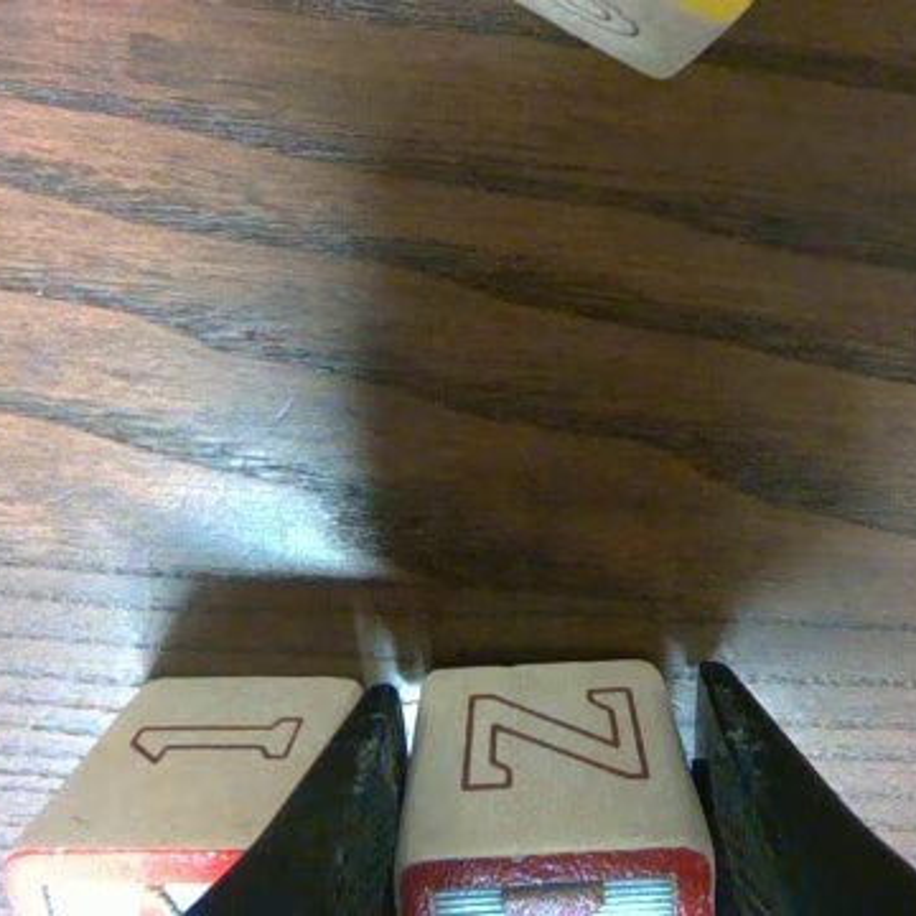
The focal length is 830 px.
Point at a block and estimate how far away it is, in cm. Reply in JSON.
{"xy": [550, 805], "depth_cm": 7.9}
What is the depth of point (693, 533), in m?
0.099
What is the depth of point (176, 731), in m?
0.095
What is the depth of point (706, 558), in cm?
10.0
